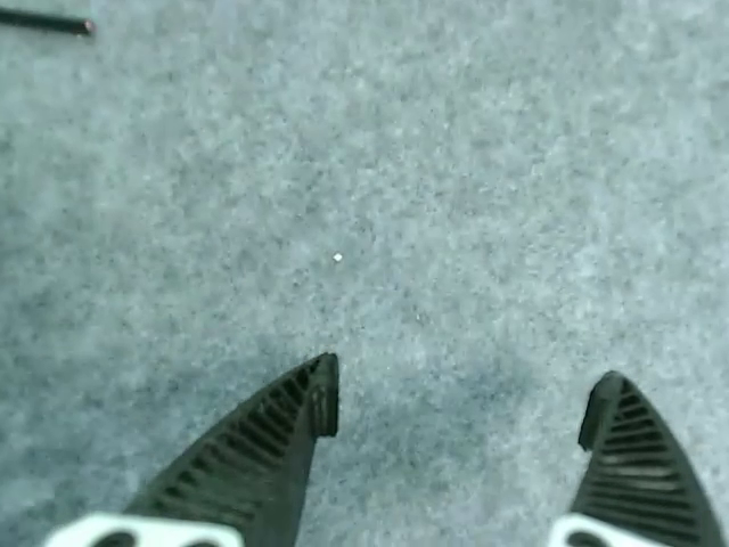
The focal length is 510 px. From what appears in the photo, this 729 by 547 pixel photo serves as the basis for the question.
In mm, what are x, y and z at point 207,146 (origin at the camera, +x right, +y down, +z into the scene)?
(-46, -35, 140)

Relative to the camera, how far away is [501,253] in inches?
5.54

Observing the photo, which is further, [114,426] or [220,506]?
[114,426]

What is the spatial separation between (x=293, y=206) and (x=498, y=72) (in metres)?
0.070

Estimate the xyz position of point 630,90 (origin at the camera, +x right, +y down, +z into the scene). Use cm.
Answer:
(7.3, -5.3, 14.9)

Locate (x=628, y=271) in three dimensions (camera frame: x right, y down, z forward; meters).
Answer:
(0.069, -0.001, 0.142)

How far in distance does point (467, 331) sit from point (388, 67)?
7.7 centimetres

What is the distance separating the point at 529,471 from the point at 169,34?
15.2 centimetres

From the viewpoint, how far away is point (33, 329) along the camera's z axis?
132 mm

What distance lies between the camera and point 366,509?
0.130 metres

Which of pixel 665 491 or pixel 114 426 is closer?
pixel 665 491

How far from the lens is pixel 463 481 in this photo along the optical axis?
5.17 inches

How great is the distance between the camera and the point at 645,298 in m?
0.141

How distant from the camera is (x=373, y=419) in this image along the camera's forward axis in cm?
13.3

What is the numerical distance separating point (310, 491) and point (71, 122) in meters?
0.117

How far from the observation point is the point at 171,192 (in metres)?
0.138

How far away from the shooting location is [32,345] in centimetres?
13.1

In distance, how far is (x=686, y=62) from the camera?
15.1 centimetres

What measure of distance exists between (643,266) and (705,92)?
0.056 m

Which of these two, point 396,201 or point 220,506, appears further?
point 396,201

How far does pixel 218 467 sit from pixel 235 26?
4.64 inches

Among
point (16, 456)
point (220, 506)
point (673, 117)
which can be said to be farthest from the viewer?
point (673, 117)

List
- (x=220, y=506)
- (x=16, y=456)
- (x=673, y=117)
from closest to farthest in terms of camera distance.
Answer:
(x=220, y=506) → (x=16, y=456) → (x=673, y=117)
